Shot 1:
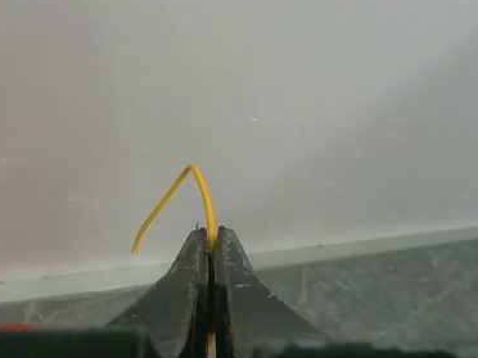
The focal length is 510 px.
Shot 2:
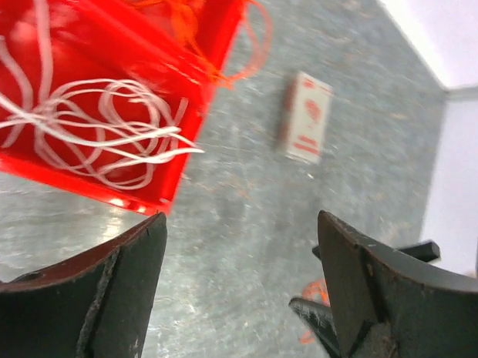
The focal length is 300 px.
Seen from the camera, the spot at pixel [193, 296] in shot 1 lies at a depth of 9.7 centimeters.
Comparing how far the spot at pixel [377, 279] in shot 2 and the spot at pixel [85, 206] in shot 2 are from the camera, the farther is the spot at pixel [85, 206] in shot 2.
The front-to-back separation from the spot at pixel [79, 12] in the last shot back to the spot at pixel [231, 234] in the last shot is 17.9 centimeters.
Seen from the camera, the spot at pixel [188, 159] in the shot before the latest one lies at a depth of 43.8 centimeters.
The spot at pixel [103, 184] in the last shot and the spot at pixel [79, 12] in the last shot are 13.1 centimeters apart.
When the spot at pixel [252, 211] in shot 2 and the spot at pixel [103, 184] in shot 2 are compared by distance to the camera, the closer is the spot at pixel [103, 184] in shot 2.
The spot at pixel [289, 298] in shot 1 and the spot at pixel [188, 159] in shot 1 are 22.0 centimeters apart.
